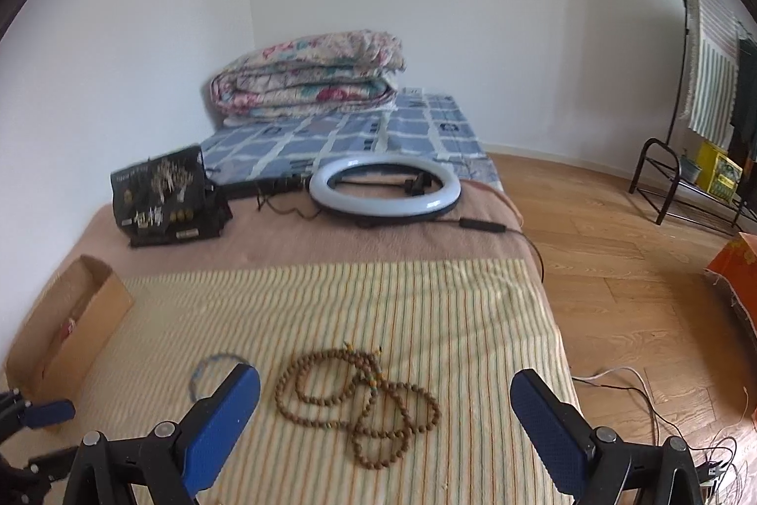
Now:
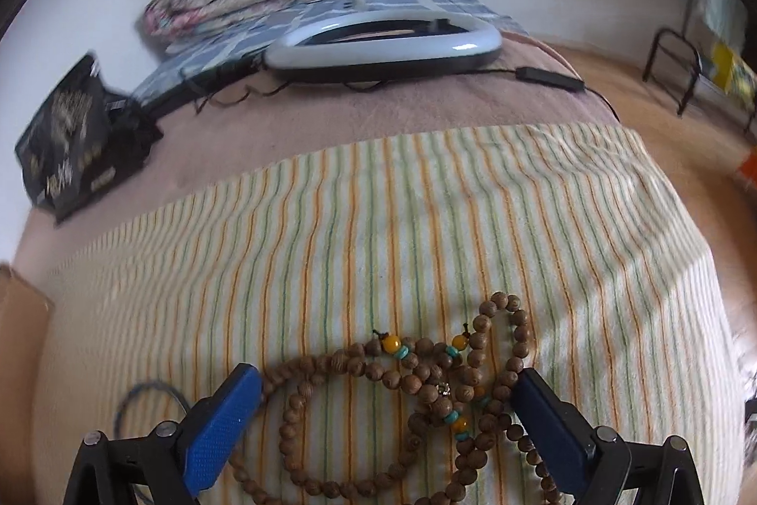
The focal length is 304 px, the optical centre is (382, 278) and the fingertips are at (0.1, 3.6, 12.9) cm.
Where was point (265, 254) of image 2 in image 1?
[302, 309]
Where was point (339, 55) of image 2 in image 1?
[352, 203]
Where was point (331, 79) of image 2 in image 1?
[346, 217]
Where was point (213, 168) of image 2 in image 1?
[272, 256]
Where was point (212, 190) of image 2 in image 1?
[274, 271]
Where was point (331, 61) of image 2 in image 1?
[347, 206]
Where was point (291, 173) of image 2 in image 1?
[318, 272]
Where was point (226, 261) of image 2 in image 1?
[281, 308]
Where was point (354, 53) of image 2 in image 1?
[361, 204]
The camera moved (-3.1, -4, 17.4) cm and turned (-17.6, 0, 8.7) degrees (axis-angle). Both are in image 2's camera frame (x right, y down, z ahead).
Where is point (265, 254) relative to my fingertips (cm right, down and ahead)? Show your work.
In image 1: (302, 309)
Lens distortion: small
Corrected for the turn = (302, 309) rotated by (17.6, 0, -8.7) degrees = (300, 227)
Disparity in x = 300 − 265 = 35 px
Pixels from centre = 300 − 382 = -82 px
Depth = (focal length × move right − pixels from centre × move ahead) / disparity = (304 × (-3.1) − (-82) × 17.4) / 35 = (-942.4 − (-1426.8)) / 35 = 484.4 / 35 = 13.8 cm
Right of the camera ≈ -5.6 cm
Down from the camera ≈ -1.2 cm
Offset = (right, down, depth) − fingertips = (-5.6, -1.2, 13.8) − (0.1, 3.6, 12.9) = (-5.7, -4.8, 0.9) cm
Between the fingers? no
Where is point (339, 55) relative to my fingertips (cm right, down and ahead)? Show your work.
In image 1: (352, 203)
Lens distortion: too large to triangulate
Depth by eye ≈ 18.6 cm
Right of the camera ≈ -3.3 cm
Down from the camera ≈ -17.1 cm
Offset = (right, down, depth) − fingertips = (-3.3, -17.1, 18.6) − (0.1, 3.6, 12.9) = (-3.4, -20.7, 5.7) cm
Between the fingers? no
